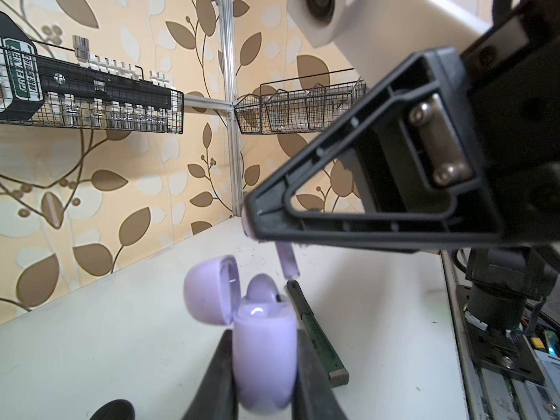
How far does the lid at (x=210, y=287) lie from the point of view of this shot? 75 mm
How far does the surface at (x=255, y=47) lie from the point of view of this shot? 824 mm
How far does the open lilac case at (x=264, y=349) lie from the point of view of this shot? 65 mm
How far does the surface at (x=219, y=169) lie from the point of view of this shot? 909 mm
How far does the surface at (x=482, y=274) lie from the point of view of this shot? 359 mm
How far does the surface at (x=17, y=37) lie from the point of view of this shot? 304 mm
